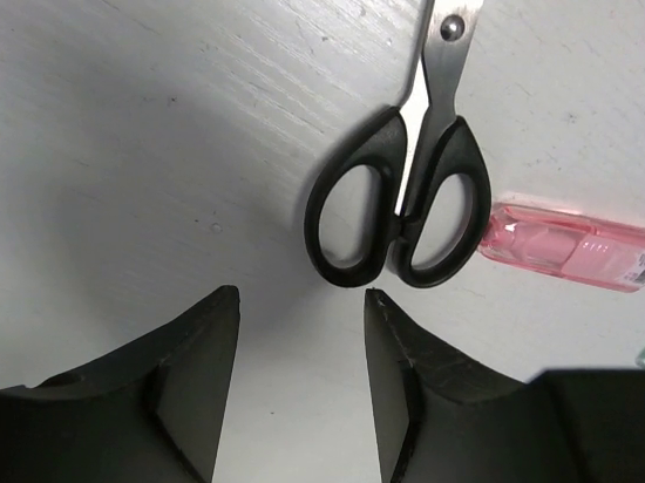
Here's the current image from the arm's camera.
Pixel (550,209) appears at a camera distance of 0.176 metres.
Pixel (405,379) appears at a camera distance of 0.078 metres.
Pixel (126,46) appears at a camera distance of 0.119 metres.
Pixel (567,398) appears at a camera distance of 0.035 metres.
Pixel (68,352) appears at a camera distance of 0.167 metres.
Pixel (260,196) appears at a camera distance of 0.149 metres.
